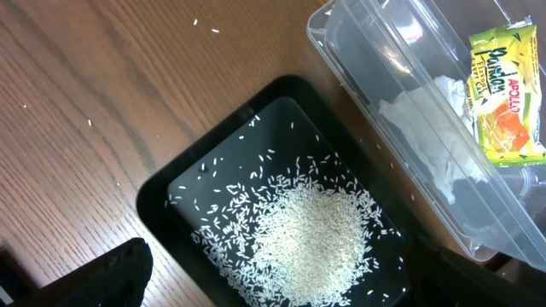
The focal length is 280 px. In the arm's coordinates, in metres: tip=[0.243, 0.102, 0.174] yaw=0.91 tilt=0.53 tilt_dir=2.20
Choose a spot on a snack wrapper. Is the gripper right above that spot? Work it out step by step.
Snack wrapper: at (503, 84)
Going straight down, the gripper lands at: (244, 197)
Error right in the picture: about 0.234 m
Error up in the picture: about 0.107 m
Picture right, in the arm's axes = (cos(yaw), sin(yaw)) = (cos(0.91), sin(0.91)) = (0.614, 0.790)
Picture up, in the arm's axes = (-sin(yaw), cos(yaw)) = (-0.790, 0.614)
Move = error right * picture right + error up * picture up = 0.234 * (0.614, 0.790) + 0.107 * (-0.790, 0.614) = (0.059, 0.251) m
New position = tip + move = (0.243, 0.102) + (0.059, 0.251) = (0.302, 0.353) m
Length of the move = sqrt(0.059^2 + 0.251^2) = 0.258 m
Lined up (within 0.02 m)? 0.258 >= 0.02, so no
